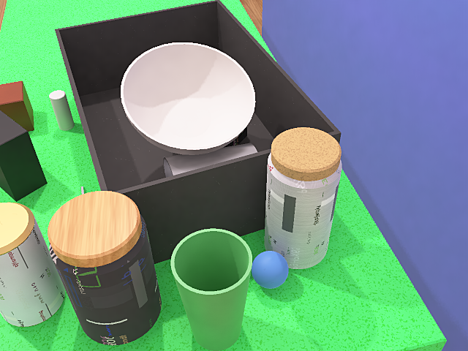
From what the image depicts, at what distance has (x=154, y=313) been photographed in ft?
1.613

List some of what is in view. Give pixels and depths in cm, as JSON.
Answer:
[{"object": "ball", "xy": [270, 269], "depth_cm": 51.0}]

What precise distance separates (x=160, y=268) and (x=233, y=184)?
129 millimetres

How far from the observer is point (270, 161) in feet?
1.594

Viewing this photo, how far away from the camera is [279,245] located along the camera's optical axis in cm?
52.9

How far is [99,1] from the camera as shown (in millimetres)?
1086

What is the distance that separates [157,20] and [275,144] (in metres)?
0.401

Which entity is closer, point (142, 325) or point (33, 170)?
point (142, 325)

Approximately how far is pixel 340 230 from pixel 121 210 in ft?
0.921

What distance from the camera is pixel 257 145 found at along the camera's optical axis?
710mm

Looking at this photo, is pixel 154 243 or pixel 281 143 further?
pixel 154 243

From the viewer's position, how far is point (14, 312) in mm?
482

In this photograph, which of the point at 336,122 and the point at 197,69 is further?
the point at 336,122

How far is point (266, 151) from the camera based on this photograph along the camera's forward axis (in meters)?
0.519

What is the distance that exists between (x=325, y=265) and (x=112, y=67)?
0.474 metres

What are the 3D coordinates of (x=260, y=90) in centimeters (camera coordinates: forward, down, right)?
(71.8, -12.4, 3.9)

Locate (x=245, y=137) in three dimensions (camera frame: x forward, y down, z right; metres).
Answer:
(0.721, -0.056, 0.017)

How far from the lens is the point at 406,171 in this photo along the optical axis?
3.350 feet
